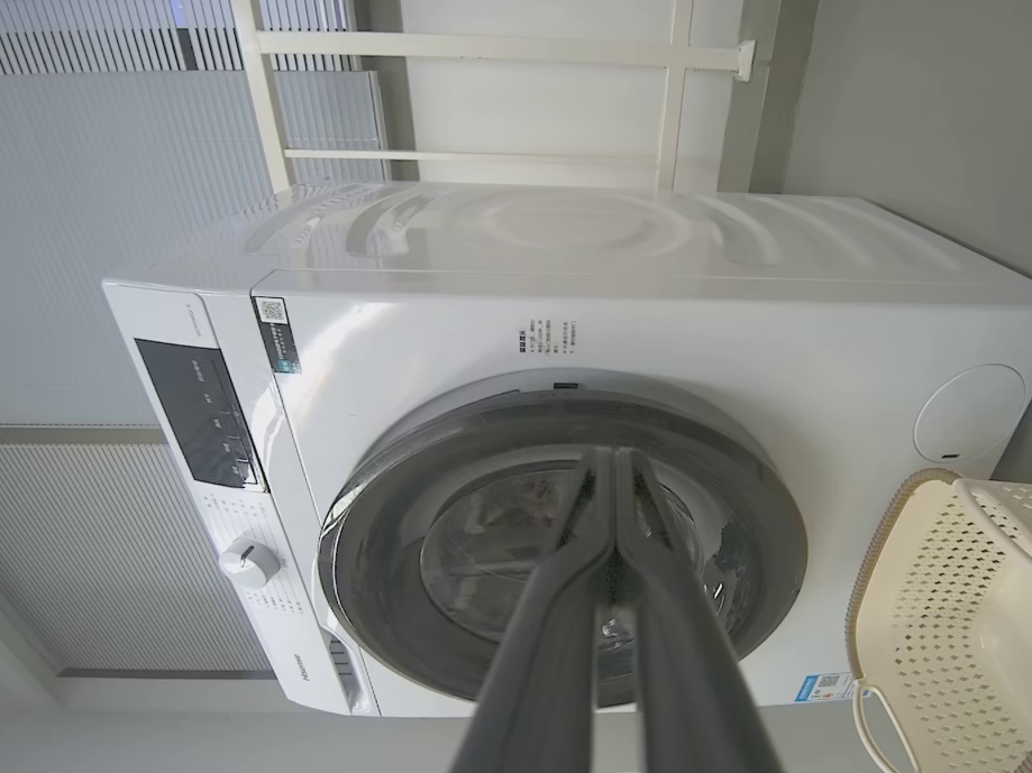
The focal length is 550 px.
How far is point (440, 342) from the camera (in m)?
0.419
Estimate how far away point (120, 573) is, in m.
1.582
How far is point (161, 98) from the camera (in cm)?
103.1
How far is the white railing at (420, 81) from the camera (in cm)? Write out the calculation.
True size ~ 78.9 cm
Edges: (247, 81), (684, 81)
Apparent size = 684 - 247 = 437 px
Depth = focal length * true size / apparent size = 550 * 78.9 / 437 = 99.3 cm
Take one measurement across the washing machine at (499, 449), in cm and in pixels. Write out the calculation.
True size ~ 75.2 cm
Edges: (173, 449), (1002, 449)
Apparent size = 1002 - 173 = 829 px
